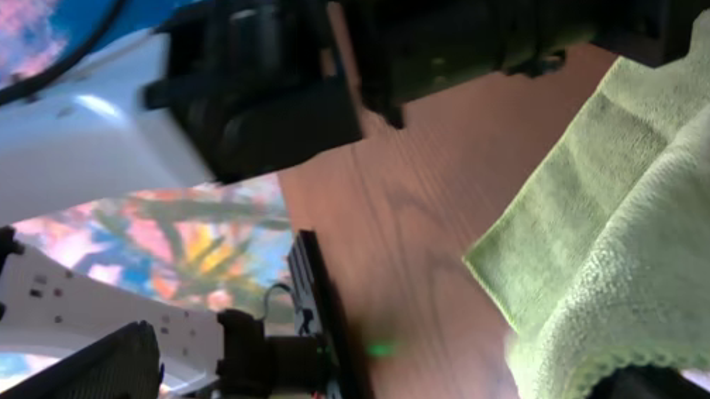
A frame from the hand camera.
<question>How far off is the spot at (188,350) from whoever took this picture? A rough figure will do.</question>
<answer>40cm</answer>
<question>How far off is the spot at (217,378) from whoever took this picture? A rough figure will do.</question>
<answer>42cm</answer>
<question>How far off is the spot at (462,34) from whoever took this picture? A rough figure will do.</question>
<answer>19cm</answer>
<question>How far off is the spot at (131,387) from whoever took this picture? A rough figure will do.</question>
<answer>8cm</answer>
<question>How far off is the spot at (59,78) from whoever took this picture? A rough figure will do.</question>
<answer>19cm</answer>
